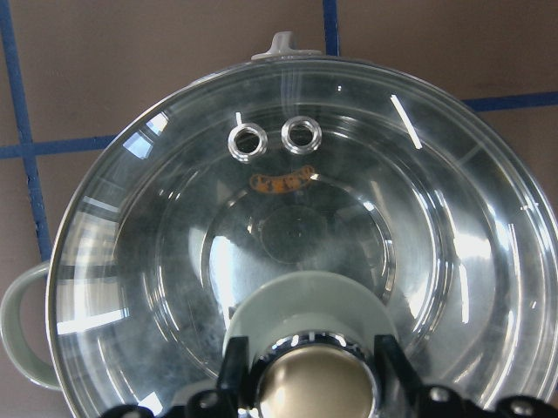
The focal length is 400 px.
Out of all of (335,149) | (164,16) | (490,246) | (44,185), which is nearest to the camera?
(490,246)

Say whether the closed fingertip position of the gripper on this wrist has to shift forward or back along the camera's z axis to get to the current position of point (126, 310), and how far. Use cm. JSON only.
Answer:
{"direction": "forward", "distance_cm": 5.4}

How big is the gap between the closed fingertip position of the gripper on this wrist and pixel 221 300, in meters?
0.13

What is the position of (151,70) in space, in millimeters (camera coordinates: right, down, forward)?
(-99, -101, 301)

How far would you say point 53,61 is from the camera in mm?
300

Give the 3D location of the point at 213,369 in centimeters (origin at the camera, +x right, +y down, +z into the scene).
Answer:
(-4.6, 10.5, 25.8)

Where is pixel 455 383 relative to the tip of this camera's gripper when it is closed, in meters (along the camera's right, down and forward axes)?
(0.081, 0.035, 0.055)

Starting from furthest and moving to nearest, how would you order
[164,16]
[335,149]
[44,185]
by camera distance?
[44,185] → [164,16] → [335,149]

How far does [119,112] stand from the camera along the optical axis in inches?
12.06

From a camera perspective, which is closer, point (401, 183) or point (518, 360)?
point (518, 360)

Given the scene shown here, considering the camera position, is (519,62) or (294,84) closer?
(294,84)

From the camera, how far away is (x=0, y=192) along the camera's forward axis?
31.7 cm

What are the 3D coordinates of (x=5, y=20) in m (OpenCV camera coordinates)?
(-0.207, -0.138, 0.296)

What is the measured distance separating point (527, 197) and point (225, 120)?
0.14m

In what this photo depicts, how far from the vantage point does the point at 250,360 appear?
14.2 centimetres

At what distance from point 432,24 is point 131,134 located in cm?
23.5

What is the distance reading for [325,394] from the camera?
0.13 meters

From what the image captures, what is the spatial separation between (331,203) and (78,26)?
227 mm

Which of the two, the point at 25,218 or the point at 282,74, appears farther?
the point at 25,218

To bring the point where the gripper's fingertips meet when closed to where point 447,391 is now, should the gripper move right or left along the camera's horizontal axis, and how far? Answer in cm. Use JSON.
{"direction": "right", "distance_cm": 3.4}

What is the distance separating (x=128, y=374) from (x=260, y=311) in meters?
0.11

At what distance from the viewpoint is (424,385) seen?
0.382ft

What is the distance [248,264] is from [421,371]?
5.13 inches

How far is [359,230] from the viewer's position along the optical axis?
280mm

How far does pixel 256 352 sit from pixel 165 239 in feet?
0.35

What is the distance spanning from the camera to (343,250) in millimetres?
283

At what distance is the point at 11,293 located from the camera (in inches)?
8.17
